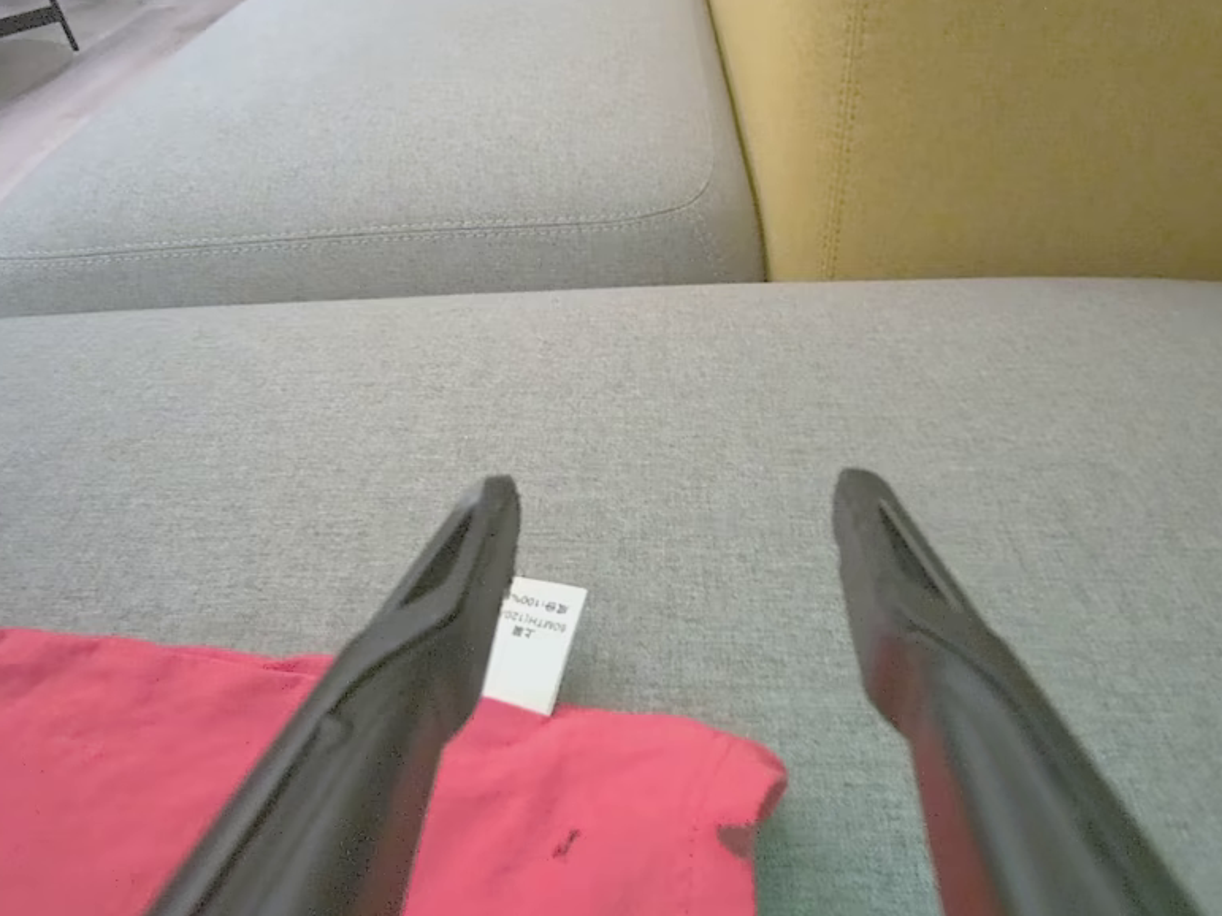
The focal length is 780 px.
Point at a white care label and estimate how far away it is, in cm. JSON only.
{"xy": [539, 612], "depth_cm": 19.7}
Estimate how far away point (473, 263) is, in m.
0.50
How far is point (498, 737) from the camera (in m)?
0.18
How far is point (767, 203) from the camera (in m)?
0.54
